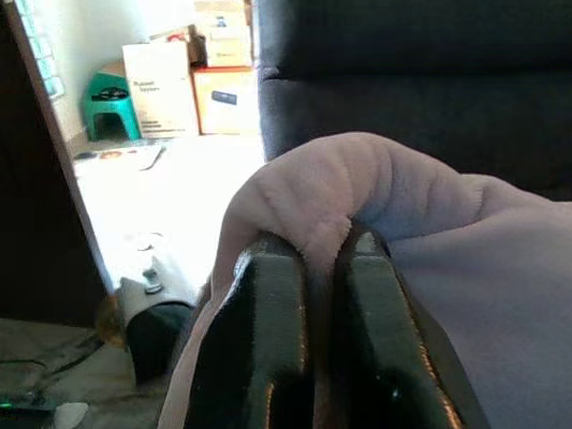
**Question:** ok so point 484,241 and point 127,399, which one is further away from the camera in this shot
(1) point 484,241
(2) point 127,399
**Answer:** (2)

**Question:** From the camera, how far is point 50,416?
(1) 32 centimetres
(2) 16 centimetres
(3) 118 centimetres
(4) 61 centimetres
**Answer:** (4)

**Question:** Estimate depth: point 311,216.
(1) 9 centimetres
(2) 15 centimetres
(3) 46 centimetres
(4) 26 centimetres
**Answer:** (1)

